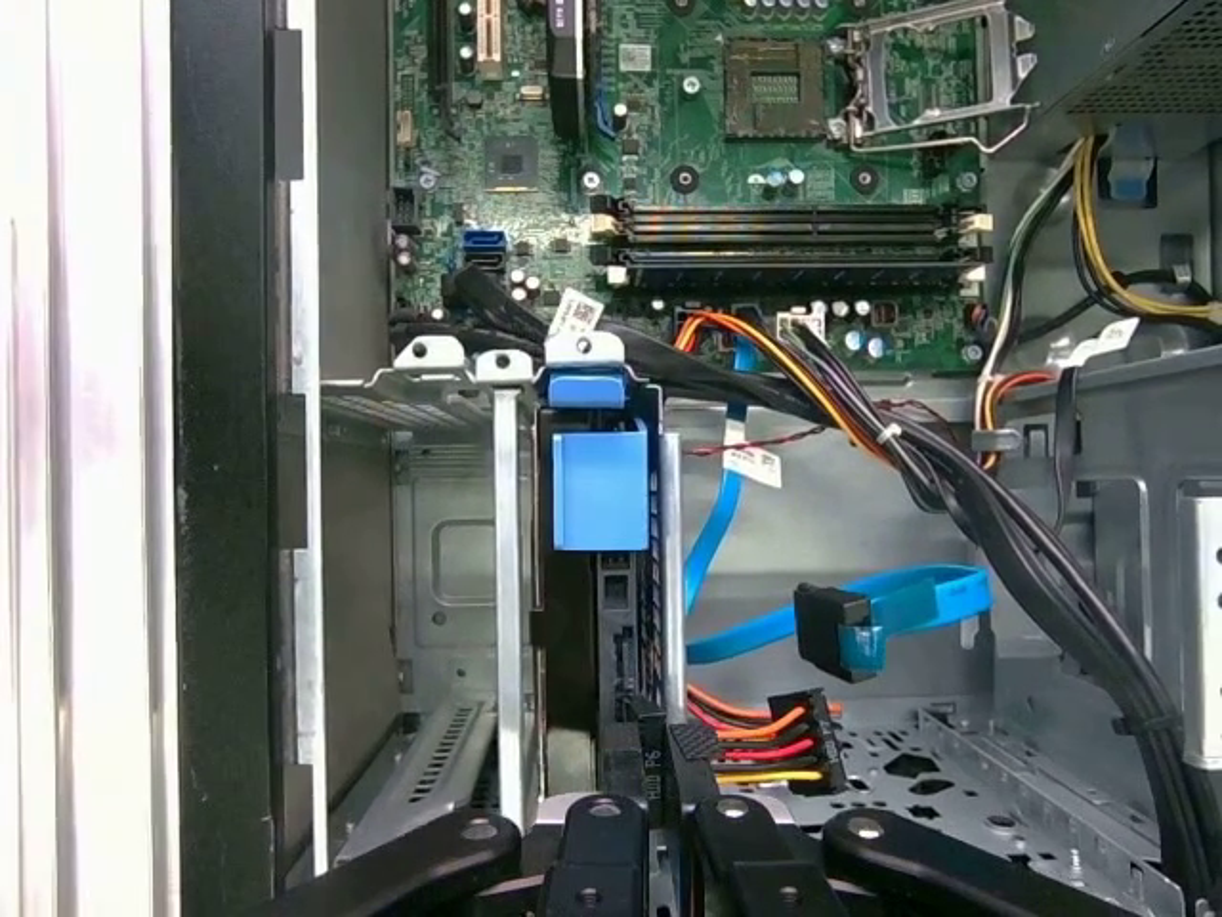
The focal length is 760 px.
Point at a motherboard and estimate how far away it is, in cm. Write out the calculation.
Pixel: (652, 157)
Edges: (394, 186), (978, 186)
Size in the image = 978 - 394 = 584 px
True size ≈ 24.1 cm
Distance from the camera = focal length × true size / size in the image = 760 × 24.1 / 584 = 31.4 cm
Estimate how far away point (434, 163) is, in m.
0.31
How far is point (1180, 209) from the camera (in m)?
0.33
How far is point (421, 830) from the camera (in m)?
0.11
